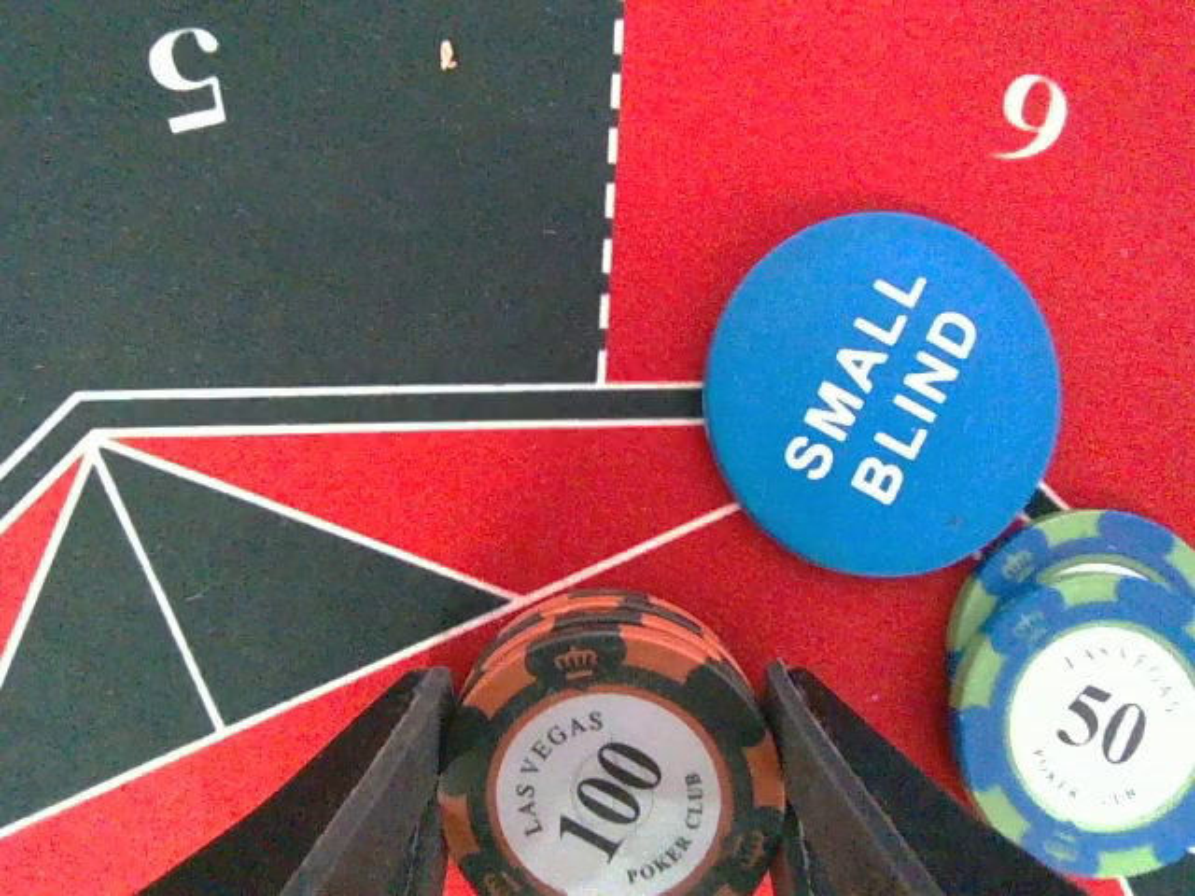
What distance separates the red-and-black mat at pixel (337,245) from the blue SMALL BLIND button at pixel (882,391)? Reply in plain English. Estimated: 3.0 inches.
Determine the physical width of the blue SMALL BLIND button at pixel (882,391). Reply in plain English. I'd put it at 2.0 inches.
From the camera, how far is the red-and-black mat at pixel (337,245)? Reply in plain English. Its depth is about 3.8 inches.
